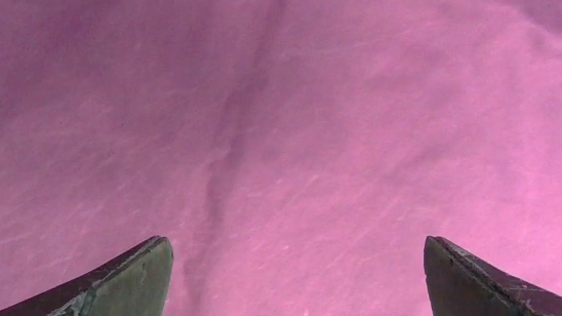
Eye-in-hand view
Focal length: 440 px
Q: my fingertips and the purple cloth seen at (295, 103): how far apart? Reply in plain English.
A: approx 62 millimetres
